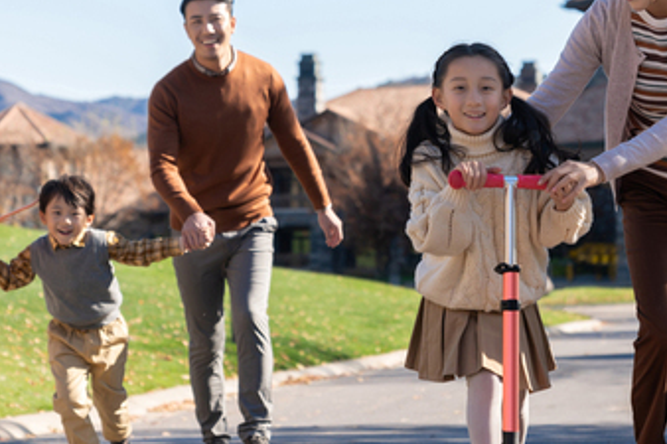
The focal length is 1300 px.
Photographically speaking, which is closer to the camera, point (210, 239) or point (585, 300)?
point (210, 239)

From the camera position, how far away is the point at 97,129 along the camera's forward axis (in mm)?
66599

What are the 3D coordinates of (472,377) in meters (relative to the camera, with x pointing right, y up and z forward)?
(0.48, -0.54, 4.51)

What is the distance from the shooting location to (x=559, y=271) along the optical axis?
55.3 metres

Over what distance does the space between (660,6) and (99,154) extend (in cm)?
5485

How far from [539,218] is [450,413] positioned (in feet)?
20.1

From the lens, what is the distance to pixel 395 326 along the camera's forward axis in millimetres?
22425

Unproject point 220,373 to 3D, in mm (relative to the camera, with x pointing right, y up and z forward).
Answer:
(-583, -781, 6817)

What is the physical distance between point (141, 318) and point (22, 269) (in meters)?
12.3

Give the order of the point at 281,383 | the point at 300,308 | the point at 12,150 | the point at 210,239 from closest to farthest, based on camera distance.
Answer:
the point at 210,239 → the point at 281,383 → the point at 300,308 → the point at 12,150

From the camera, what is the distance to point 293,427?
960 centimetres

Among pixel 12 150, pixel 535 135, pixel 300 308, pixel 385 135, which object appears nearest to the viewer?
pixel 535 135

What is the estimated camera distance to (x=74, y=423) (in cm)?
627

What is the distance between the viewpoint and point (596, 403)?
36.9ft

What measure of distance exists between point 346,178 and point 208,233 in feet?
139

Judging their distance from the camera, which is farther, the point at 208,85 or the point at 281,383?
the point at 281,383

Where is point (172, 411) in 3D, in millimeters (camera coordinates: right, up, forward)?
(-1360, -1602, 11248)

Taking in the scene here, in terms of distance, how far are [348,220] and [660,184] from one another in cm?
4459

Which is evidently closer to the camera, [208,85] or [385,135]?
[208,85]

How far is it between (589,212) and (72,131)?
210 feet

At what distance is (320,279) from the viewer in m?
30.2

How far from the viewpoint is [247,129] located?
659cm

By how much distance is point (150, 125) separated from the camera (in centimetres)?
652
